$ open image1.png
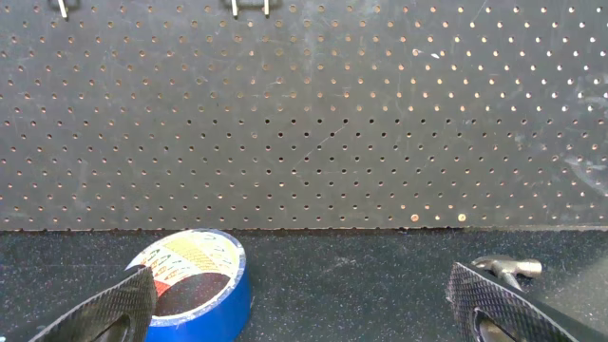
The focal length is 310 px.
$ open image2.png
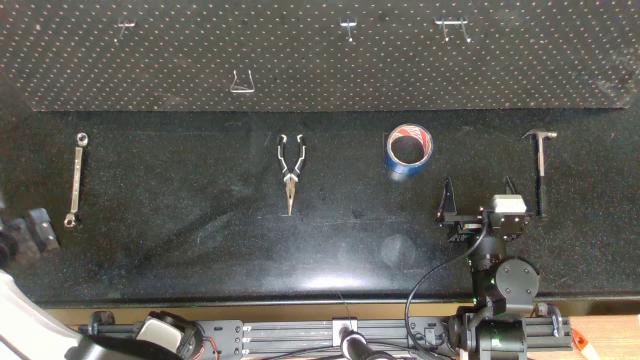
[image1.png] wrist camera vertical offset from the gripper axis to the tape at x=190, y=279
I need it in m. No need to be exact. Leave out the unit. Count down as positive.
0.14
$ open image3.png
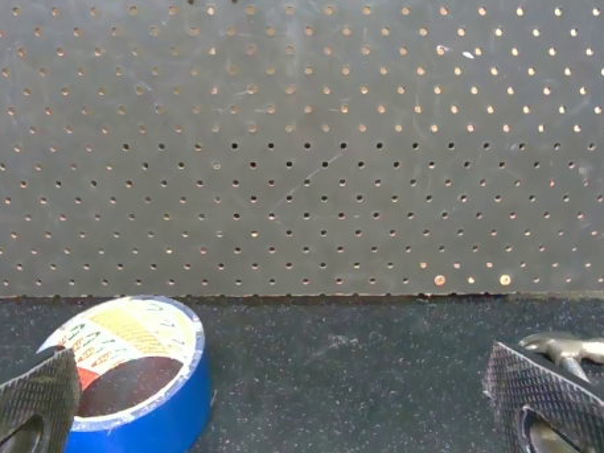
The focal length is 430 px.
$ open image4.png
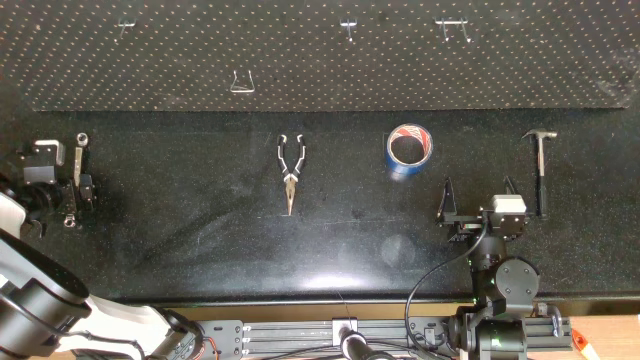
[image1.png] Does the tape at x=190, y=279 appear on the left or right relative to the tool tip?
left
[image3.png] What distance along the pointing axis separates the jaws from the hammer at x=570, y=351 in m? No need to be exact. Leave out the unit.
0.13
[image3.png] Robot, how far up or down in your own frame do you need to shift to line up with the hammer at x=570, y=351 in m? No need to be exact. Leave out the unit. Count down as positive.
0.13
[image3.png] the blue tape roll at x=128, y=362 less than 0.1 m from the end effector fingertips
no
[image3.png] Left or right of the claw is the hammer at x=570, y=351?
right
